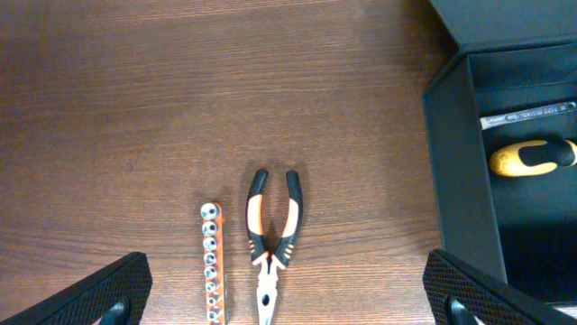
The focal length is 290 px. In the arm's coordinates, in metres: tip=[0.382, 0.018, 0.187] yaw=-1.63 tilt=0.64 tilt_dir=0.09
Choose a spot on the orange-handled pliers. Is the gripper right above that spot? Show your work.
Orange-handled pliers: at (271, 261)
Where the gripper would land: (308, 233)
Offset right in the image ≈ -0.034 m
Offset up in the image ≈ -0.026 m
Image right, in the arm's axes = (cos(yaw), sin(yaw)) = (cos(-1.63), sin(-1.63)) = (-0.059, -0.998)
Image up, in the arm's axes = (-sin(yaw), cos(yaw)) = (0.998, -0.059)
Move = offset right * image right + offset up * image up = -0.034 * (-0.059, -0.998) + (-0.026) * (0.998, -0.059) = (-0.024, 0.035) m
New position = tip + move = (0.382, 0.018) + (-0.024, 0.035) = (0.358, 0.053) m
Length of the move = sqrt((-0.024)^2 + 0.035^2) = 0.042 m
Lined up (within 0.02 m)? 0.042 >= 0.02, so no
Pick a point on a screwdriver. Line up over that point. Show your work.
Screwdriver: at (529, 158)
Where the gripper would land: (308, 233)
Offset right in the image ≈ 0.191 m
Offset up in the image ≈ 0.067 m
Image right, in the arm's axes = (cos(yaw), sin(yaw)) = (cos(-1.63), sin(-1.63)) = (-0.059, -0.998)
Image up, in the arm's axes = (-sin(yaw), cos(yaw)) = (0.998, -0.059)
Move = offset right * image right + offset up * image up = 0.191 * (-0.059, -0.998) + 0.067 * (0.998, -0.059) = (0.056, -0.195) m
New position = tip + move = (0.382, 0.018) + (0.056, -0.195) = (0.438, -0.177) m
Length of the move = sqrt(0.056^2 + (-0.195)^2) = 0.203 m
Lined up before moving (within 0.02 m)? 0.203 >= 0.02, so no
